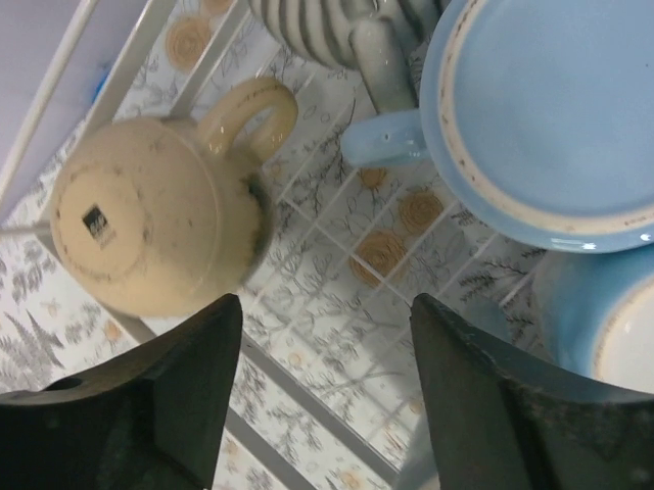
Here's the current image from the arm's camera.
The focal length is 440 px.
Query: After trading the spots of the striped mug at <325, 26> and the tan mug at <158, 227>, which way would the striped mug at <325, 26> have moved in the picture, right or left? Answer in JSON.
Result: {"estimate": "left"}
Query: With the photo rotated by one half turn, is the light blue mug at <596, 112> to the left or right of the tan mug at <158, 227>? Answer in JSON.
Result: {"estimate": "left"}
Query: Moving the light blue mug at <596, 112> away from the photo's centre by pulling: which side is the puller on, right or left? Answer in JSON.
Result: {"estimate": "right"}
